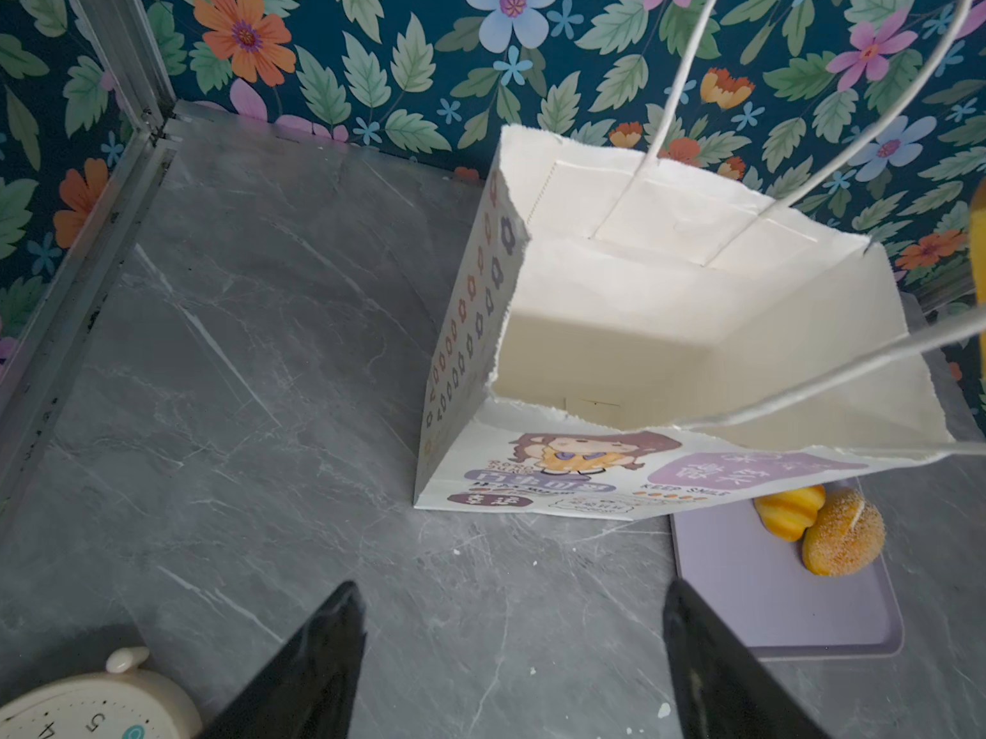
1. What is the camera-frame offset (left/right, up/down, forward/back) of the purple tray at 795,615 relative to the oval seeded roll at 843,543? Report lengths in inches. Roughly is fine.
Left: 2 inches; down: 3 inches; forward: 0 inches
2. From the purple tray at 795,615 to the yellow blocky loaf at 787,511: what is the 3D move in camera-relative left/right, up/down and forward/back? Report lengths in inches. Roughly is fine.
Left: 0 inches; up: 4 inches; forward: 0 inches
